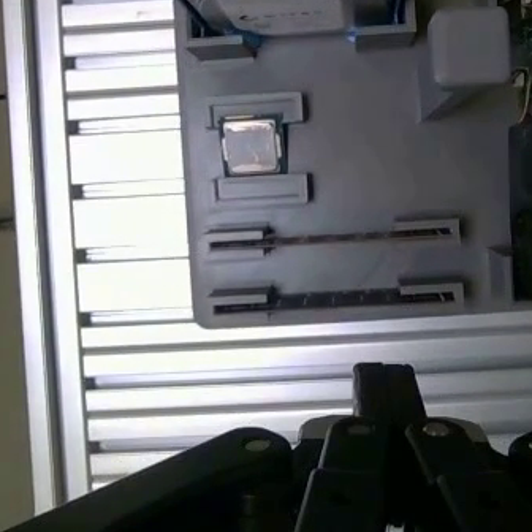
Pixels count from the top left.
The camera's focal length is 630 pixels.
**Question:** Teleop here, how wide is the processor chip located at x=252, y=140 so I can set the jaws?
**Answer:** Around 3.5 cm, I'd say.

